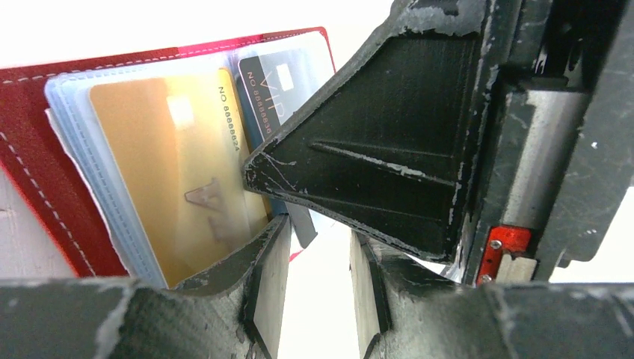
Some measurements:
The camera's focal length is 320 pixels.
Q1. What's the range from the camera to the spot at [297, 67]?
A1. 15.2 cm.

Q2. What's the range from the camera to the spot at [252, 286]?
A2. 7.4 cm.

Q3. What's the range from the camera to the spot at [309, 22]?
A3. 17.8 cm.

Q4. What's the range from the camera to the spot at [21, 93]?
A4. 7.6 cm.

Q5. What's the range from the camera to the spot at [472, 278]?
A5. 7.7 cm.

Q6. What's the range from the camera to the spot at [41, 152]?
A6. 7.8 cm.

